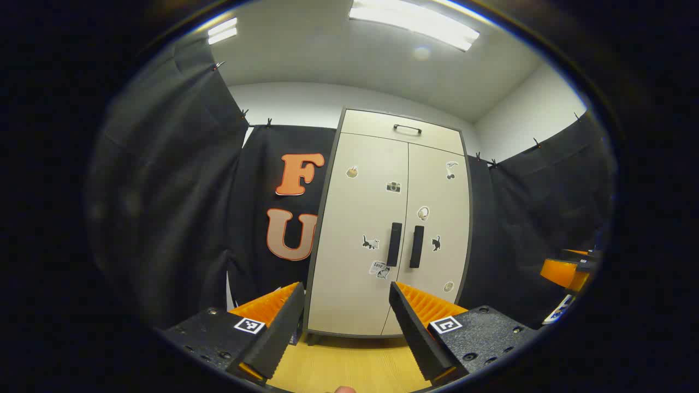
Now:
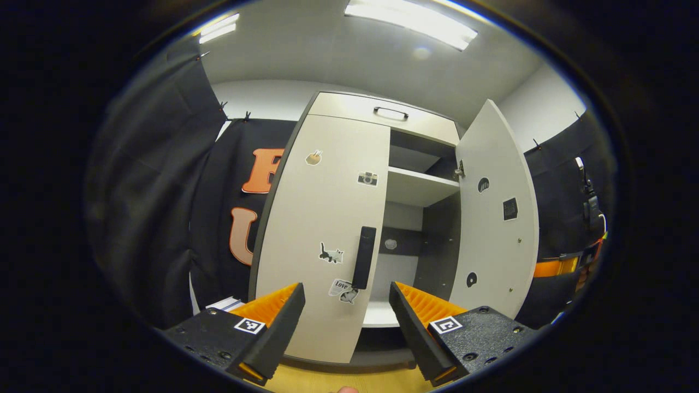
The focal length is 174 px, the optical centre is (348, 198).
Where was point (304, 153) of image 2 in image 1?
[344, 167]
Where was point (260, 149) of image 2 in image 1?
[287, 154]
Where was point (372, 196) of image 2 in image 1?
[397, 201]
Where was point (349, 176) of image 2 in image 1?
[380, 185]
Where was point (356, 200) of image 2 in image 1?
[386, 204]
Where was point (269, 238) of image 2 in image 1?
[323, 237]
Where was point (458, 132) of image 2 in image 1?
[463, 141]
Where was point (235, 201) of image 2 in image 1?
[270, 202]
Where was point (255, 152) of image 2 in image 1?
[284, 157]
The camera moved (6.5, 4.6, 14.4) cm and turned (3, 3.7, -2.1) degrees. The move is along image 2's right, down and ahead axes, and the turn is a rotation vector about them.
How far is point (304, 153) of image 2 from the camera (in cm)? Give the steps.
Same point in image 1: (344, 167)
Lens distortion: too large to triangulate
Estimated depth ~ 41.9 cm
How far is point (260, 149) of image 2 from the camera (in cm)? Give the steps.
Same point in image 1: (287, 154)
Lens distortion: too large to triangulate
Estimated depth ~ 88.7 cm
